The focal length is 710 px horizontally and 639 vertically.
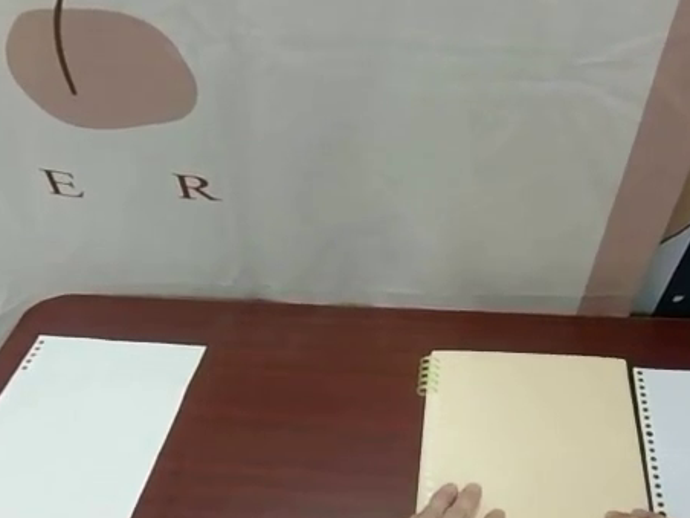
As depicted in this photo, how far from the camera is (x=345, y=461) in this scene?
0.577 meters

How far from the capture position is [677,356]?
25.04 inches

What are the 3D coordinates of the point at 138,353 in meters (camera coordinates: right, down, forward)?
(-0.203, 0.105, 0.716)

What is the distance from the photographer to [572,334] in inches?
27.11

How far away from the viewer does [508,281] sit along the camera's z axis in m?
0.693

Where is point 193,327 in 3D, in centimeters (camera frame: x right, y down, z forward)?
(-15.8, 8.1, 75.9)

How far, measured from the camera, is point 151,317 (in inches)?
30.55

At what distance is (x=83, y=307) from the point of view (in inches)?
31.19

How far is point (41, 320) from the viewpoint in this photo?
30.37 inches

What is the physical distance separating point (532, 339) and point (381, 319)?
0.157 m

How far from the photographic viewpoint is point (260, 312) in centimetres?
77.2

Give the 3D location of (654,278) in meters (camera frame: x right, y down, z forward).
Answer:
(0.301, 0.020, 0.674)

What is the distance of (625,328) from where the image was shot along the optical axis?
69.9 centimetres

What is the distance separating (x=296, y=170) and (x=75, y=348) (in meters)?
0.302

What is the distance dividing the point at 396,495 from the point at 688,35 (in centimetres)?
42.8
